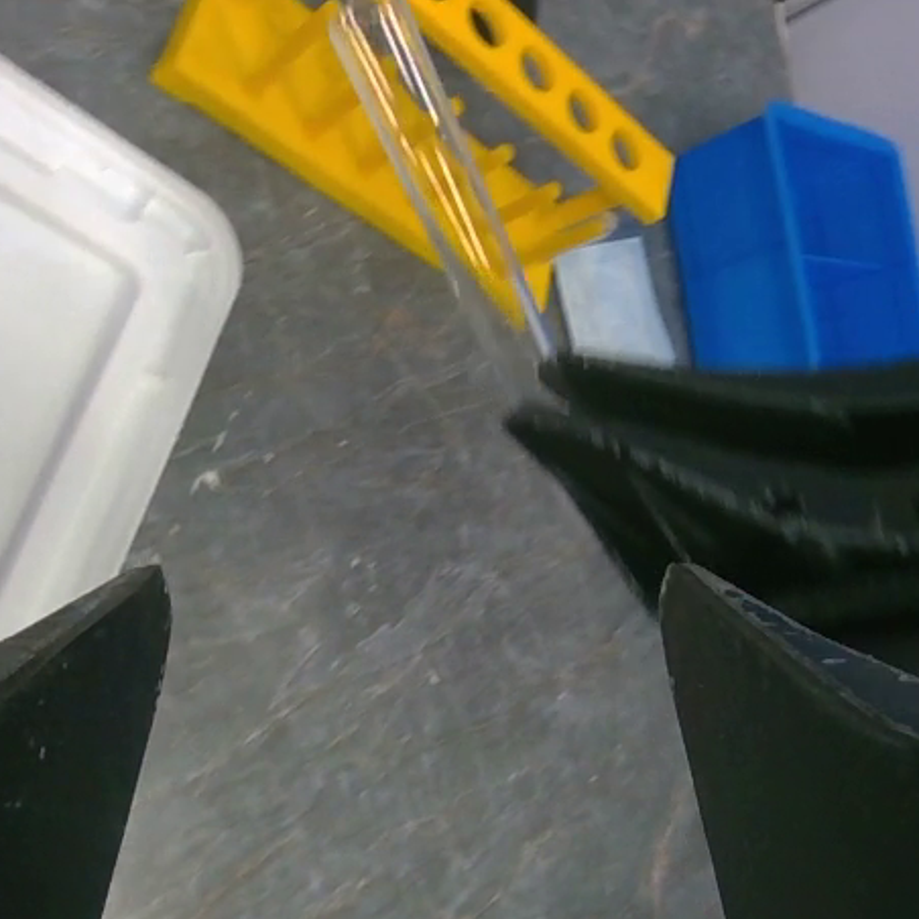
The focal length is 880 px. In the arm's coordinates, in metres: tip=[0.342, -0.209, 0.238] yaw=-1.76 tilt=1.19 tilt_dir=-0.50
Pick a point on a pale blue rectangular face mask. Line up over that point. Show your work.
Pale blue rectangular face mask: at (606, 297)
Spot straight below the gripper: (43, 627)
Gap right in the image: about 0.317 m
Gap up in the image: about 0.208 m
Image right, in the arm's axes = (cos(yaw), sin(yaw)) = (cos(-1.76), sin(-1.76)) = (-0.188, -0.982)
Image up, in the arm's axes = (-sin(yaw), cos(yaw)) = (0.982, -0.188)
Move = gap right * image right + gap up * image up = 0.317 * (-0.188, -0.982) + 0.208 * (0.982, -0.188) = (0.145, -0.350) m
Target = tip + move = (0.342, -0.209) + (0.145, -0.350) = (0.487, -0.559) m
Length of the move = sqrt(0.145^2 + (-0.350)^2) = 0.379 m
Lined up to begin with (within 0.02 m)? 0.379 >= 0.02, so no
